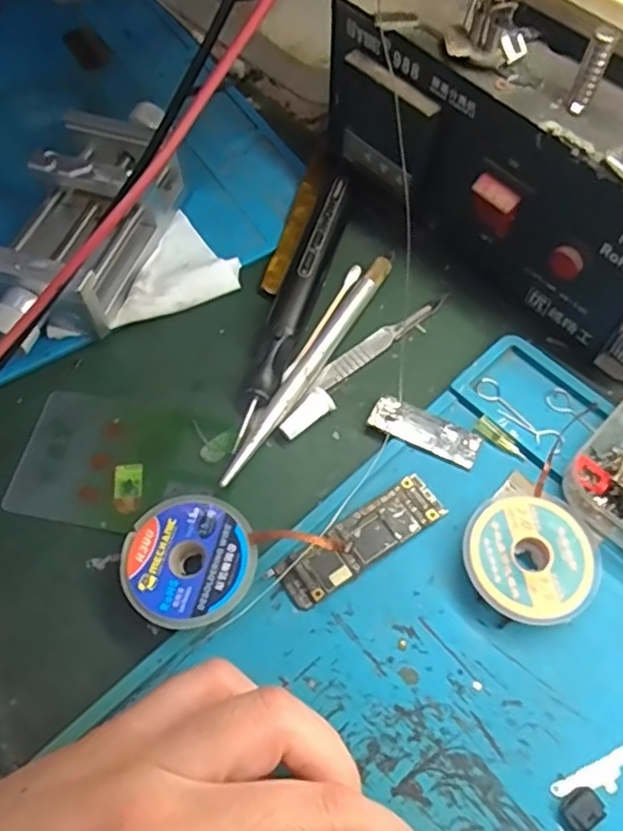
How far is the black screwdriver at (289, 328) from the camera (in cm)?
27.6
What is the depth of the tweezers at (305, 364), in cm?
27.0
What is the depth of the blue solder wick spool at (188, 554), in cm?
22.8
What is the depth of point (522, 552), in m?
0.221
